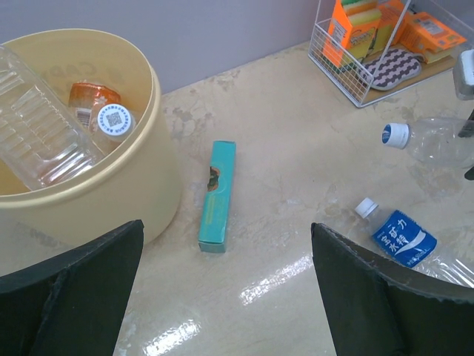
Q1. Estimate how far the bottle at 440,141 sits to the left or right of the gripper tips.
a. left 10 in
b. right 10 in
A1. b. right 10 in

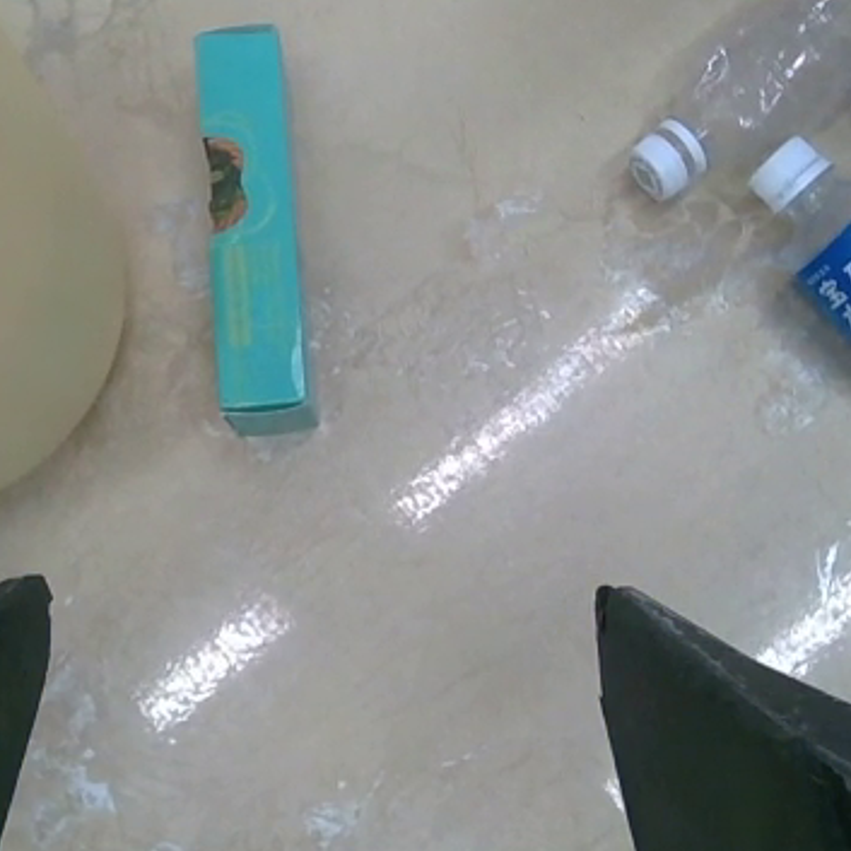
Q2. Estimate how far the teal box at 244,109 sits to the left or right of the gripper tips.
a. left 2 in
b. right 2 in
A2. a. left 2 in

